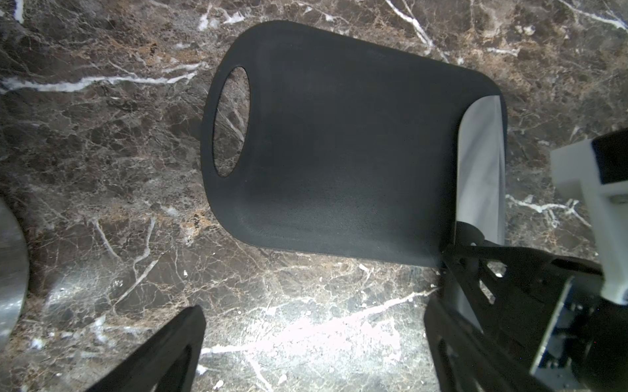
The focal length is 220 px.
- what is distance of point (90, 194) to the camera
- about 18.3 centimeters
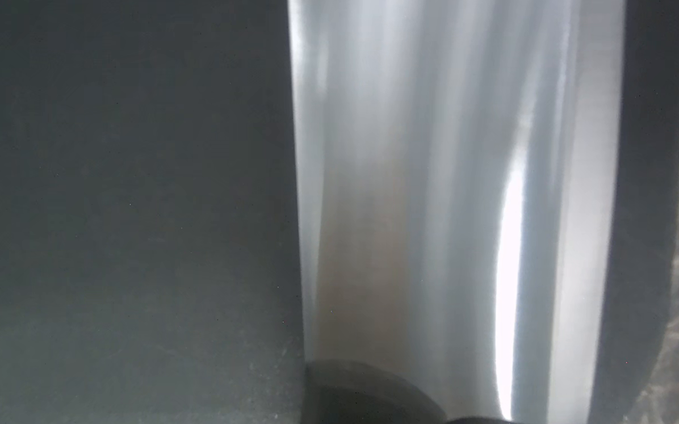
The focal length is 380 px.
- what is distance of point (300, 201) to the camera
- about 8.6 centimeters
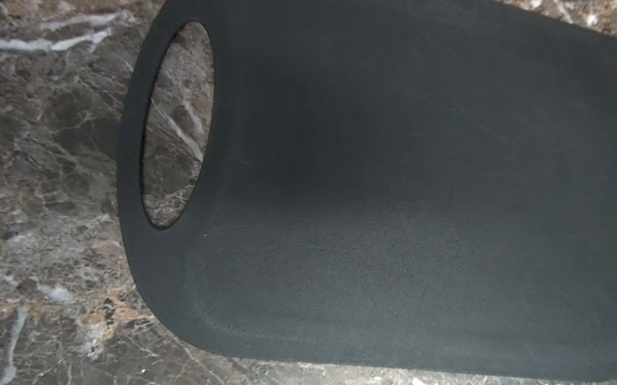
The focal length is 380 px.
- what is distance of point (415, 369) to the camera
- about 20.4 centimeters
